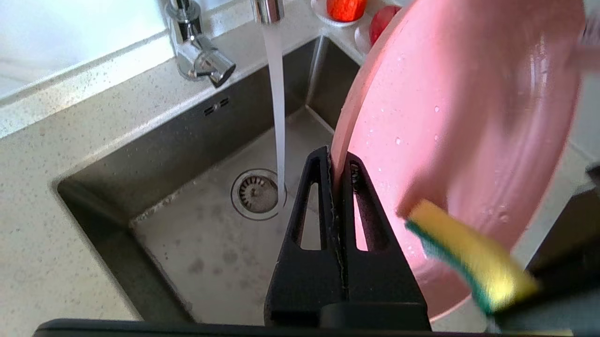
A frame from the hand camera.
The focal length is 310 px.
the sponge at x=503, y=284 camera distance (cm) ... 16.5
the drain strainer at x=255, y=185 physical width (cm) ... 9.7
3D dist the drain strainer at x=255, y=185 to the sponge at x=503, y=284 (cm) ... 53.9
